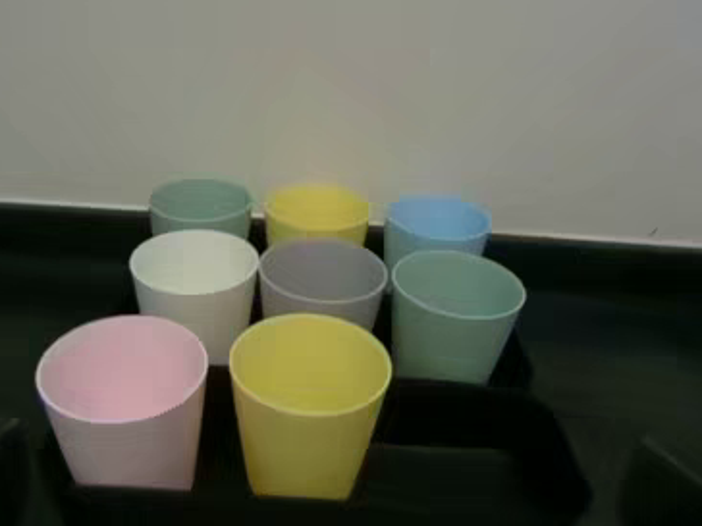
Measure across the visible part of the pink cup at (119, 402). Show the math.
Real span ~ 8.4 cm
Edge pixels: (116, 484), (124, 316)
Span in the image = sqrt((124 - 116)**2 + (484 - 316)**2) = 168 px
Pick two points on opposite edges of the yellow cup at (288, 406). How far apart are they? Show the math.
Real span ~ 6.4 cm
Edge pixels: (236, 406), (378, 406)
Span in the image = 378 - 236 = 142 px
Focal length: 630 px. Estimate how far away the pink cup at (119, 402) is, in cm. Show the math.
Depth = focal length * real span / span in the image = 630 * 8.4 / 168 = 31.5 cm
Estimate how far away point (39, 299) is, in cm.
49.6
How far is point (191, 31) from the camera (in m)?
0.46
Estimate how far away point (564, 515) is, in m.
0.29
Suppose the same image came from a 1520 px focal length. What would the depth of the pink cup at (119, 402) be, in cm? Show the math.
Depth = focal length * real span / span in the image = 1520 * 8.4 / 168 = 76.0 cm
